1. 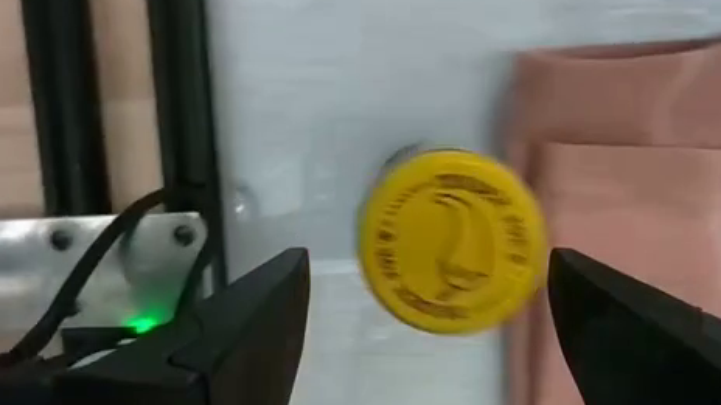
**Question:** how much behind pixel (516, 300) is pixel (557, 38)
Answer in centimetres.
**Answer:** 8.6 cm.

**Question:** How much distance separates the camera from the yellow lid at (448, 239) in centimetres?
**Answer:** 12.7 cm.

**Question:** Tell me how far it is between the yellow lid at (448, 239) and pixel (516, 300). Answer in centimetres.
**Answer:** 2.3 cm.

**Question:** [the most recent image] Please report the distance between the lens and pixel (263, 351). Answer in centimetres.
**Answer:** 7.7 cm.

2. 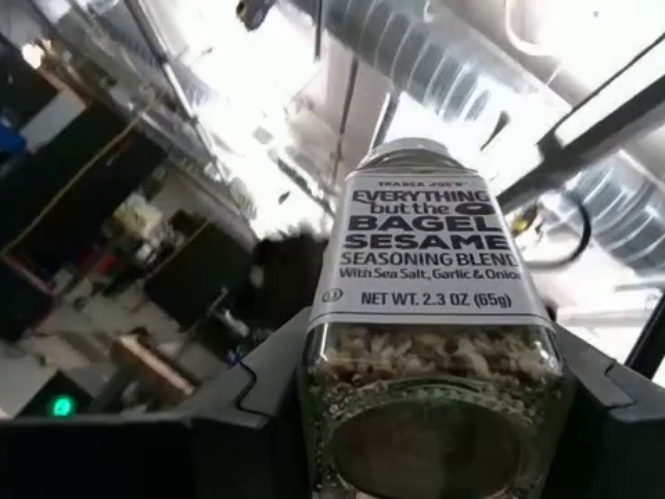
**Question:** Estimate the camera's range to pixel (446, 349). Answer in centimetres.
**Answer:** 7.2 cm.

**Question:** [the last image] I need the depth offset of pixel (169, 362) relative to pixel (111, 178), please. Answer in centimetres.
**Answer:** -204.8 cm.

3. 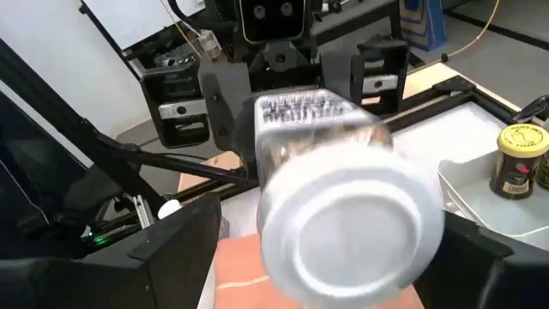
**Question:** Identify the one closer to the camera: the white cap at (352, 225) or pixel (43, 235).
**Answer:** The white cap at (352, 225).

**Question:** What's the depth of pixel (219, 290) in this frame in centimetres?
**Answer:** 44.9 cm.

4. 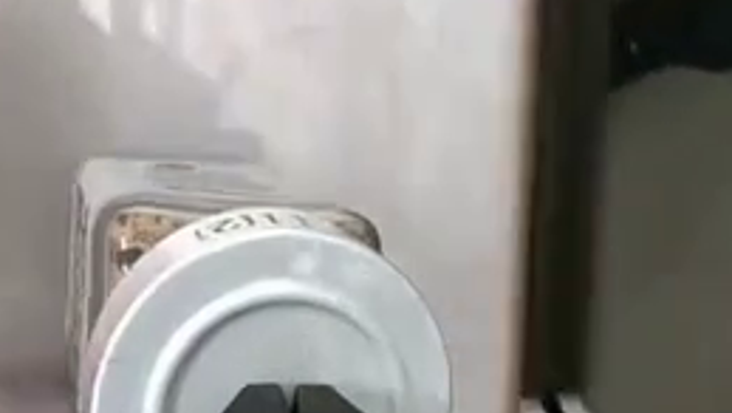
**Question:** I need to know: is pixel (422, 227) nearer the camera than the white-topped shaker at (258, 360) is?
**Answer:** No.

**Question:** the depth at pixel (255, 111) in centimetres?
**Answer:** 21.1 cm.

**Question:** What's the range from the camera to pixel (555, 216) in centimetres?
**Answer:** 24.3 cm.

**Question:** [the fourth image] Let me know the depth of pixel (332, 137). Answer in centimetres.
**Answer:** 21.8 cm.

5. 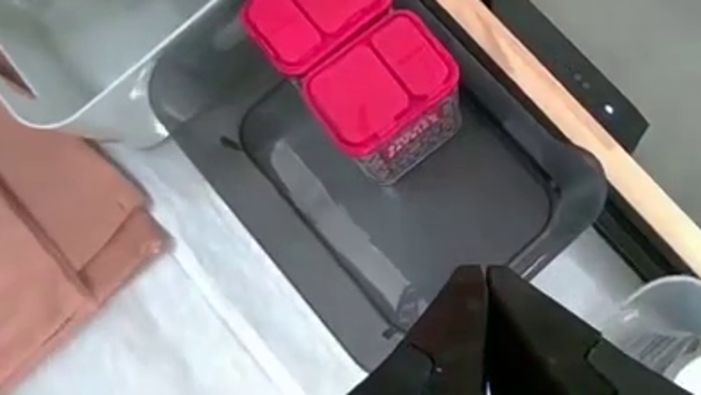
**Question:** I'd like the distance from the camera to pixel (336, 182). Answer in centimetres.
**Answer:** 35.0 cm.

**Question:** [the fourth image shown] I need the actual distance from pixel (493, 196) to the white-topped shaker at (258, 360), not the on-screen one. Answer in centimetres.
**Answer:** 13.6 cm.

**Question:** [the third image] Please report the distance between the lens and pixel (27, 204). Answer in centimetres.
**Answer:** 59.1 cm.

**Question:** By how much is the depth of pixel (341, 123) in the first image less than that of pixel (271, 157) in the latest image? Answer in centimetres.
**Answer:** 13.7 cm.

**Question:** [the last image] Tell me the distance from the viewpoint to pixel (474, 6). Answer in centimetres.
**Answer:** 33.8 cm.

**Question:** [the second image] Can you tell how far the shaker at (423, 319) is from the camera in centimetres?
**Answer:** 7.6 cm.

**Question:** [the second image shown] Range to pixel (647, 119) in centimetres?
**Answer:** 124.5 cm.

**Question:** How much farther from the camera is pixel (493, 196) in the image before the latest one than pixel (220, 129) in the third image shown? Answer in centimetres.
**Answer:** 5.0 cm.

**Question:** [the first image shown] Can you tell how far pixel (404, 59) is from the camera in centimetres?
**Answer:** 21.9 cm.

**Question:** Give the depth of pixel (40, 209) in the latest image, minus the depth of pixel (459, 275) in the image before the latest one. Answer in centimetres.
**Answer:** 13.7 cm.

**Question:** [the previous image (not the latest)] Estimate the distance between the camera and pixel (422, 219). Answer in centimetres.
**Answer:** 23.0 cm.

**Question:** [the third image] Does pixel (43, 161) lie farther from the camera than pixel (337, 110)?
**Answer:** Yes.

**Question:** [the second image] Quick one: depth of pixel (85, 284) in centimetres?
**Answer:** 483.3 cm.

